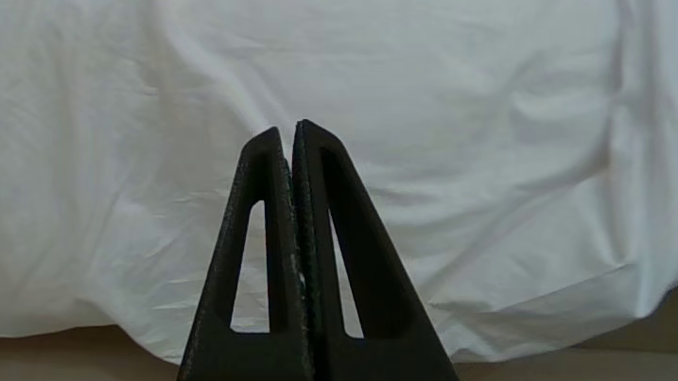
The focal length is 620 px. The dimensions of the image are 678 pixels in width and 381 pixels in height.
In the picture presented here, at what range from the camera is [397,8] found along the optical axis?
536 mm

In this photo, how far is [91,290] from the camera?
1.923 ft

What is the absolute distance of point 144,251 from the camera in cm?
58.8

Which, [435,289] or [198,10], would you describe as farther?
[435,289]

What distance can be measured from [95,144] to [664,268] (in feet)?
1.525

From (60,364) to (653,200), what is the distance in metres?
0.718

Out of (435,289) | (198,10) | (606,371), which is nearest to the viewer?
(198,10)

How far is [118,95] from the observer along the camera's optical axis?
527 mm

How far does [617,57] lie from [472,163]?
14.4cm

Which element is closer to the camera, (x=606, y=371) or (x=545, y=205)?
(x=545, y=205)

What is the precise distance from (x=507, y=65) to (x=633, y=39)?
0.332 feet

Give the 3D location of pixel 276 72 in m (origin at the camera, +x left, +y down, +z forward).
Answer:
(0.055, -0.102, 0.527)

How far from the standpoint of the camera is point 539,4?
0.548 m

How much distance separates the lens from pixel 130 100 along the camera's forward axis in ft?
1.735

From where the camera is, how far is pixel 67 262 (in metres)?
0.576

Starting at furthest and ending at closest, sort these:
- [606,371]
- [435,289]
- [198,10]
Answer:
[606,371] → [435,289] → [198,10]

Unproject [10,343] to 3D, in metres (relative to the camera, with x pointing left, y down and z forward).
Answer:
(0.460, 0.217, 0.808)

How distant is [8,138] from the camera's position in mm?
533

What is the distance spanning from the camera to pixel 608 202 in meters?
0.506

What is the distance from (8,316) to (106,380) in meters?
0.206

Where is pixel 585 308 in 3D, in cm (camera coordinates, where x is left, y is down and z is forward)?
(-17.5, 8.5, 48.3)

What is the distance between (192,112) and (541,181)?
12.09 inches
